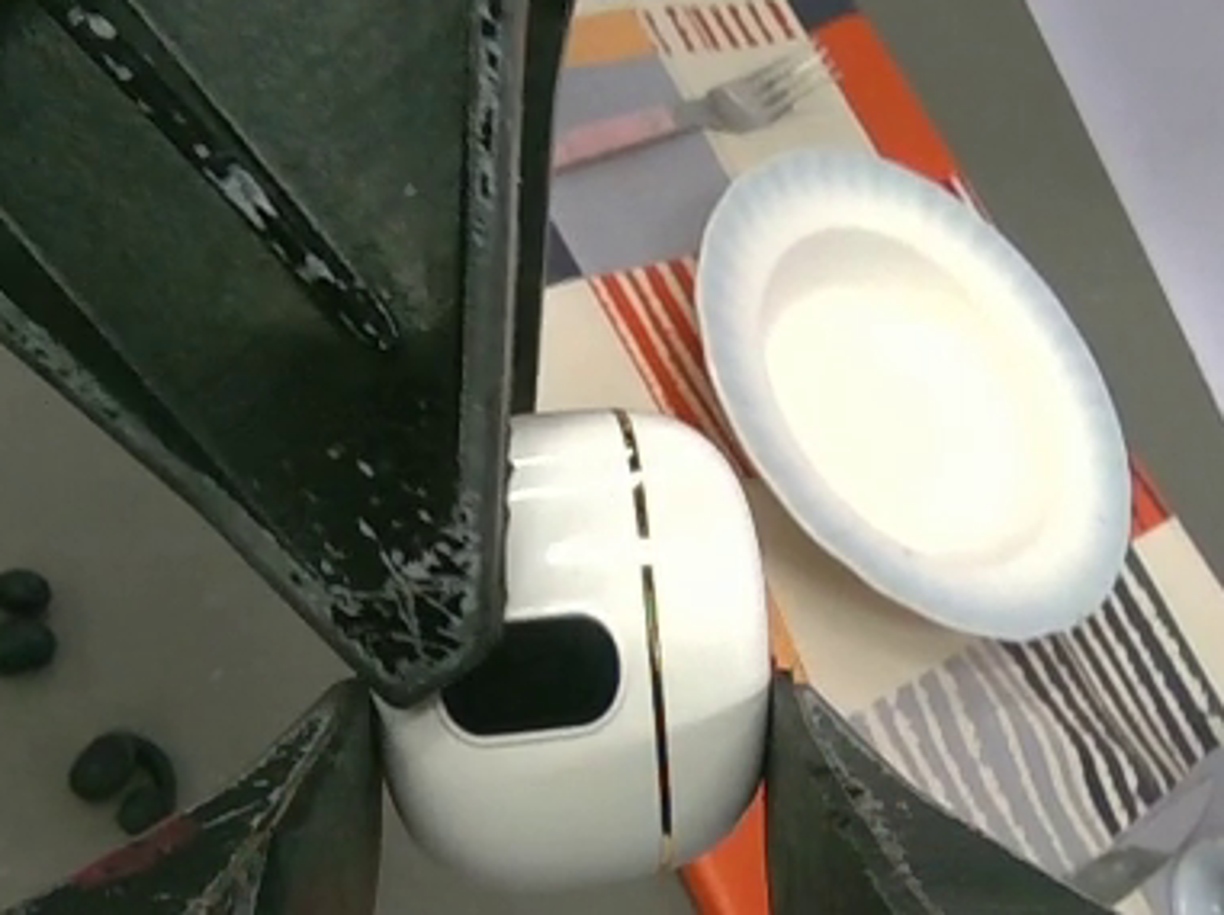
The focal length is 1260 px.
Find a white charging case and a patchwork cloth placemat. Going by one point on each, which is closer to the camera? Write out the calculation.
White charging case: at (595, 756), depth: about 13.3 cm
Patchwork cloth placemat: at (1045, 740), depth: about 47.6 cm
Compare the depths: 13.3 < 47.6
Closer: white charging case
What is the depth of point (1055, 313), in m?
0.532
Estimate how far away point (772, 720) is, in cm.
13.6
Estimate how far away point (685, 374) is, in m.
0.463
